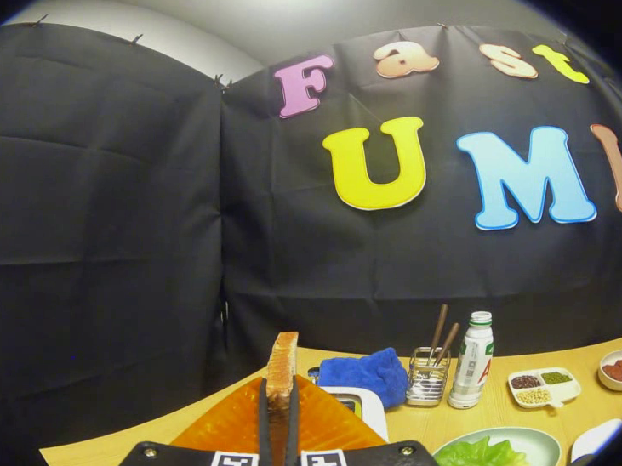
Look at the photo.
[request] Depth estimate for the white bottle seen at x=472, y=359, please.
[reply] 357mm
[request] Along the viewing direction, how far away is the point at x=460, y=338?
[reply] 593mm
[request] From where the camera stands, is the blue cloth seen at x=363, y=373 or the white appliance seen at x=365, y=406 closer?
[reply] The white appliance
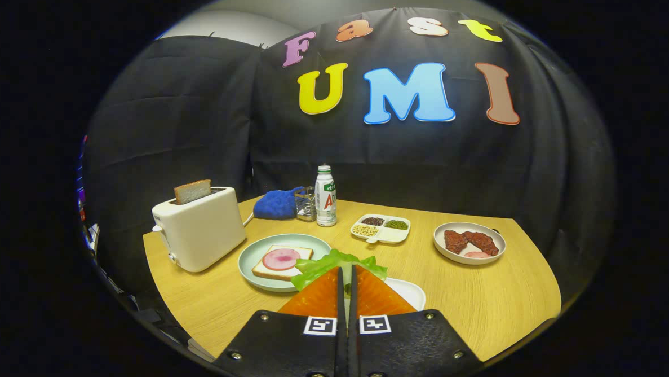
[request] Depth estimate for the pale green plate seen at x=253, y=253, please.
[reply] 372mm
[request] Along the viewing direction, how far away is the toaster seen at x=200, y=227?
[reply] 308mm
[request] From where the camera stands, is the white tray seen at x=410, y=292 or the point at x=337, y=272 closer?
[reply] The point at x=337, y=272
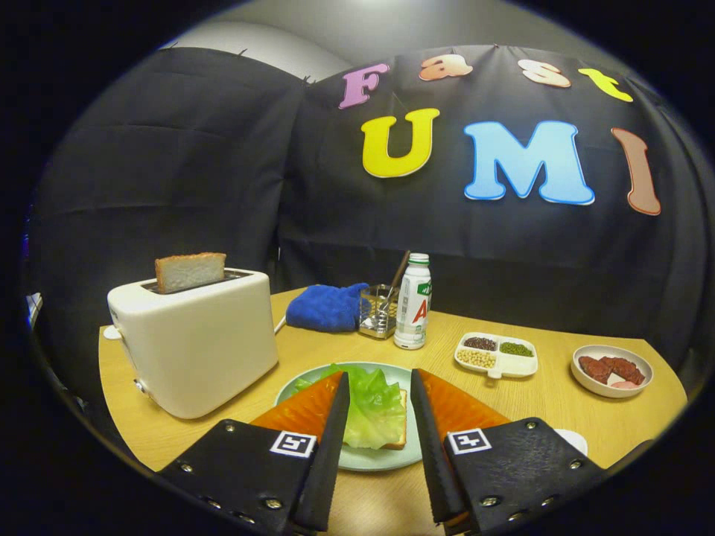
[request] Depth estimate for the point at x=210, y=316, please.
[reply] 224mm
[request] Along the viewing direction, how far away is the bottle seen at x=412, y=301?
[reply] 434mm
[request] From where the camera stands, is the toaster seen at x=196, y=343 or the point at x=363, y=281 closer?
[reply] The toaster seen at x=196, y=343
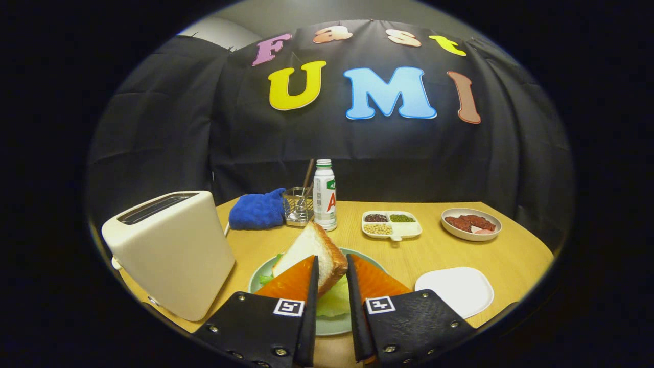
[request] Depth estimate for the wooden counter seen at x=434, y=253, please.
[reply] 287mm
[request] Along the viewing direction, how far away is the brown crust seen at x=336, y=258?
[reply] 124mm
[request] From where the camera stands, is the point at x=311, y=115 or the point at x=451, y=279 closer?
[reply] The point at x=451, y=279
